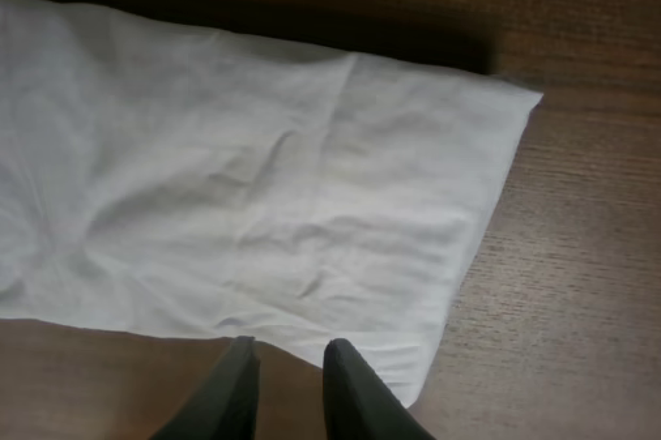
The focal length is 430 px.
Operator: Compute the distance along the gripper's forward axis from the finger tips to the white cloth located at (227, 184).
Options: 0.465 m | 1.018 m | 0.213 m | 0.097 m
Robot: 0.097 m
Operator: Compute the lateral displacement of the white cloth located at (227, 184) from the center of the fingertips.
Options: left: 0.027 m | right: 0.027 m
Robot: left: 0.027 m
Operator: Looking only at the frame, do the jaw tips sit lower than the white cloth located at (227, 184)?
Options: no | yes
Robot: yes
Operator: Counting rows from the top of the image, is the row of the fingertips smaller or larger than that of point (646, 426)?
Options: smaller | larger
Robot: smaller
